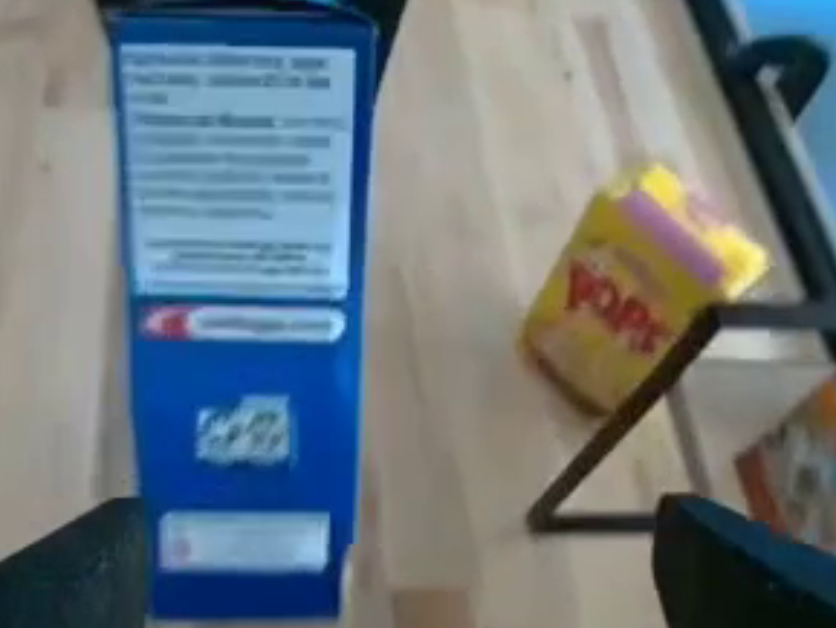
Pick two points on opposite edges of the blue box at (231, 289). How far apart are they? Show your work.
Actual size: about 4.1 cm
Endpoints: (128, 289), (363, 289)
Apparent size = 363 - 128 = 235 px
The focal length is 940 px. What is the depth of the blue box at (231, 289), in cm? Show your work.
Depth = focal length * actual size / apparent size = 940 * 4.1 / 235 = 16.4 cm
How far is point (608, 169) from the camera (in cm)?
59.7
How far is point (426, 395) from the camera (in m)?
0.485
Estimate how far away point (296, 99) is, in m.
0.152
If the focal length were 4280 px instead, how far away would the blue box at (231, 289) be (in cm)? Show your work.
Depth = focal length * actual size / apparent size = 4280 * 4.1 / 235 = 74.7 cm
